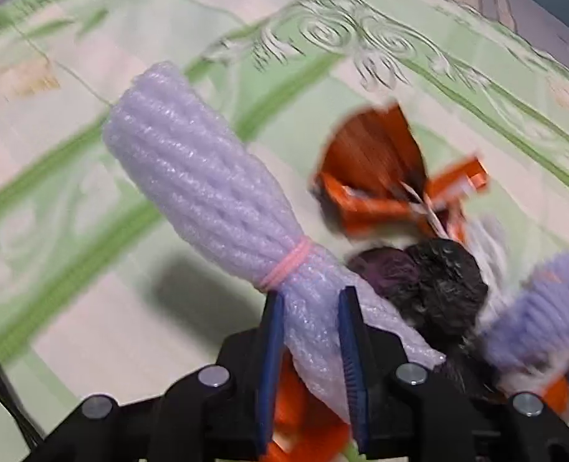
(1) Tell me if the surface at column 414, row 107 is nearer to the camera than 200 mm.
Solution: no
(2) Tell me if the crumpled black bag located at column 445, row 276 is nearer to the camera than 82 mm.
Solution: no
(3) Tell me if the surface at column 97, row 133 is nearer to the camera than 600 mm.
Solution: yes
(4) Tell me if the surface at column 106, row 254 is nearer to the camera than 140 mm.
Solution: no
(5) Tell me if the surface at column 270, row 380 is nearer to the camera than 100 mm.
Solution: yes
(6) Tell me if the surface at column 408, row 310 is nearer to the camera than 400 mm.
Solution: yes
